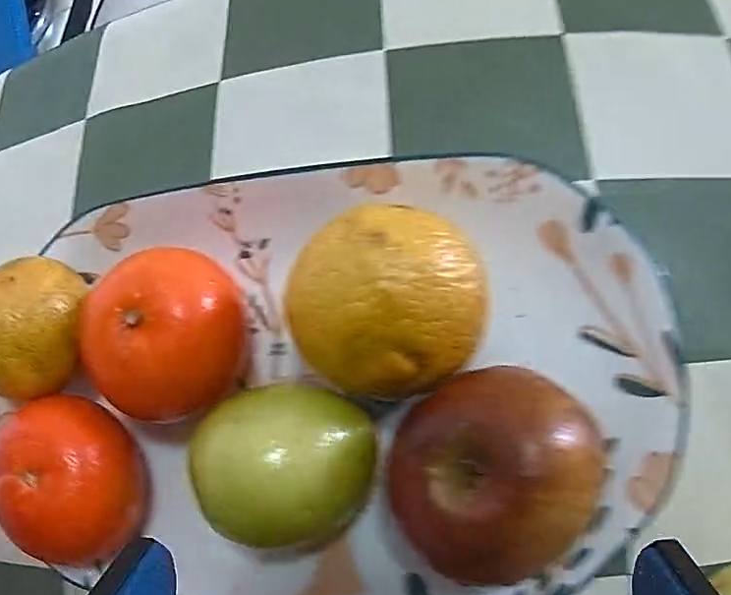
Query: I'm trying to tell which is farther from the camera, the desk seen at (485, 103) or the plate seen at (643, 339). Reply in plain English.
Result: The desk sits farther back.
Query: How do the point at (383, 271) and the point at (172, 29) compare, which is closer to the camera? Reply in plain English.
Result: Going with the point at (383, 271).
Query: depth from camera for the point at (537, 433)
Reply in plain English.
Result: About 14.5 cm.
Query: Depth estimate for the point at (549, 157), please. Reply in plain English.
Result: 22.6 cm, roughly.
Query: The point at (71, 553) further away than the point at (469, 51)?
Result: no
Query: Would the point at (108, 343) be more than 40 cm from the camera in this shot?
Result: no
